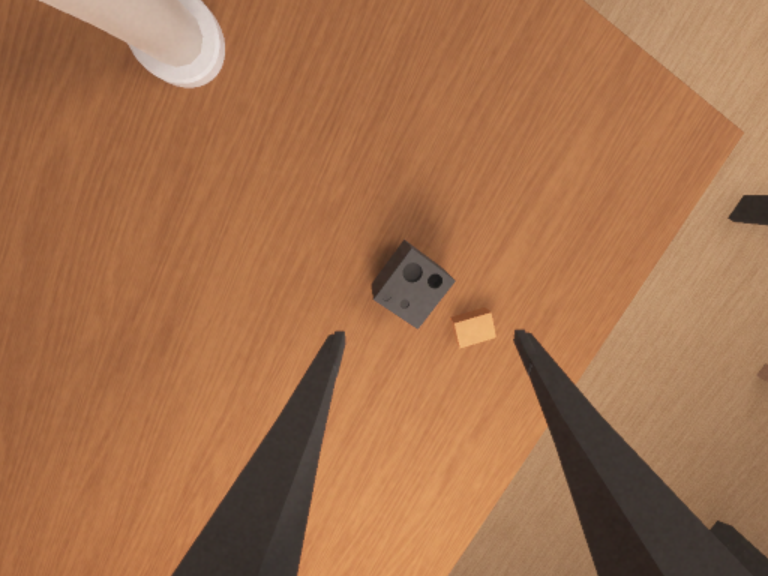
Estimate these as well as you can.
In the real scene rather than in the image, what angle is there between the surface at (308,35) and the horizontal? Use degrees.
0
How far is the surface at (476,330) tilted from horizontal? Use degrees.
0
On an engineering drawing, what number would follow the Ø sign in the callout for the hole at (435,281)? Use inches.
0.7
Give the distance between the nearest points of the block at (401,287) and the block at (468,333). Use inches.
2.2
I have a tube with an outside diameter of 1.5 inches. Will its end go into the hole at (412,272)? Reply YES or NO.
NO
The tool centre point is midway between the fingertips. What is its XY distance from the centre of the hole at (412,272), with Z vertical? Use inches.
1.6
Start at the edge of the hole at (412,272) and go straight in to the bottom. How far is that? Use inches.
0.5
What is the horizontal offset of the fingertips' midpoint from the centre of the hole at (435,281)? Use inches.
2.7
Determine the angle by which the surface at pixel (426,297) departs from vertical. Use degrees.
90
